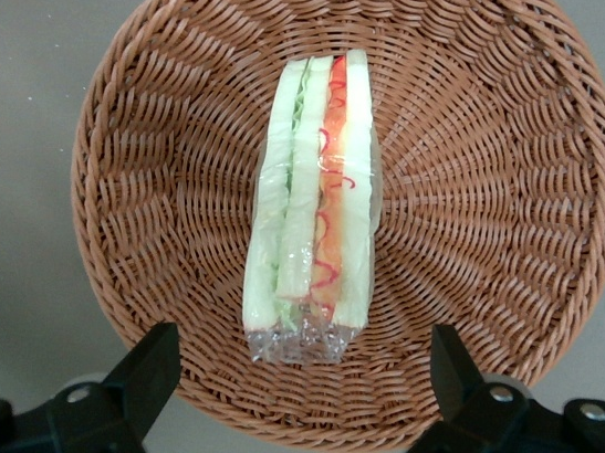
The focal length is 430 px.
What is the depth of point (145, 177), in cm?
25.6
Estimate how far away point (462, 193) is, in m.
0.262
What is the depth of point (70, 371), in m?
0.309
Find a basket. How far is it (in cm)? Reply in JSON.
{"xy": [514, 189], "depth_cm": 26.6}
